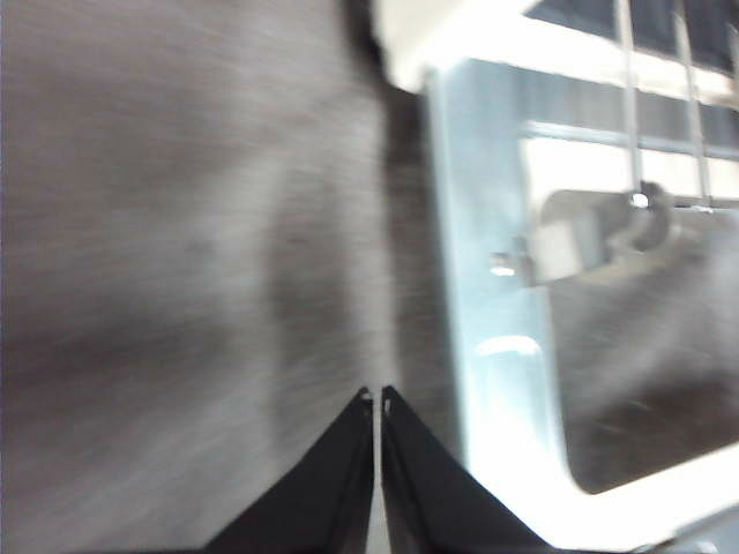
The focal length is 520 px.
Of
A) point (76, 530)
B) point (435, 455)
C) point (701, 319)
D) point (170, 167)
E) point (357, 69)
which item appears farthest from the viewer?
point (701, 319)

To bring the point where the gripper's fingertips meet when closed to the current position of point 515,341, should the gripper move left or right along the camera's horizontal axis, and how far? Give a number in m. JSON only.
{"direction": "right", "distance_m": 0.036}

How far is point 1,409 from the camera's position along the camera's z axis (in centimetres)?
11.8

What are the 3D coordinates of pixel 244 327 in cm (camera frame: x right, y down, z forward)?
(-3.7, 1.4, 14.6)

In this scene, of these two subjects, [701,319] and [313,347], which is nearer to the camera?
[313,347]

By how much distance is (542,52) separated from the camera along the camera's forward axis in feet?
0.492

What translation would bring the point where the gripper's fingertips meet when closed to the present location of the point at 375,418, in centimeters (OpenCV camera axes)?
(0.0, 0.6, -1.2)

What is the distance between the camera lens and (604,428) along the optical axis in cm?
20.1

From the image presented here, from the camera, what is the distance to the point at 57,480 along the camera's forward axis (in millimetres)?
121

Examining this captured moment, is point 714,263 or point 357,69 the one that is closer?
point 357,69

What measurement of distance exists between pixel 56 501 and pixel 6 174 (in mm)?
78

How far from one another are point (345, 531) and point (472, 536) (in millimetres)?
19

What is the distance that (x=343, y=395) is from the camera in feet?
0.513

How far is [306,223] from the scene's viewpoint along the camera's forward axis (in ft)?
0.523

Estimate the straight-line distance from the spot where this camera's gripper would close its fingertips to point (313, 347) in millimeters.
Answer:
29

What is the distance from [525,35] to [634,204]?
79 millimetres

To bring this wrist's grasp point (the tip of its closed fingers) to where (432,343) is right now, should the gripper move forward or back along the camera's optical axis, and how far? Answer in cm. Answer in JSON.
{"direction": "forward", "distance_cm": 4.1}

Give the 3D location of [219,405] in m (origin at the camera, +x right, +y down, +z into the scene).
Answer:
(-0.042, 0.034, 0.140)

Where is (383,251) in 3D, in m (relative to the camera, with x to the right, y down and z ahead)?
(0.002, -0.009, 0.170)

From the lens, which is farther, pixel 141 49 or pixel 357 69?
pixel 357 69

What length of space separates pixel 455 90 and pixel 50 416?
0.423 feet

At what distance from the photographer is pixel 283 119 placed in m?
0.161

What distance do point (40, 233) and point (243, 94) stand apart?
67mm

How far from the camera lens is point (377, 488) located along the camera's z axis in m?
0.142

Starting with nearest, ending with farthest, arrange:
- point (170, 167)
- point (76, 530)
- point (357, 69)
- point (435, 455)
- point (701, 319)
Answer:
point (435, 455), point (76, 530), point (170, 167), point (357, 69), point (701, 319)

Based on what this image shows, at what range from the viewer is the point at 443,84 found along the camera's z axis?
0.462 ft

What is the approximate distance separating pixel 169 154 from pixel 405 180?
0.075 meters
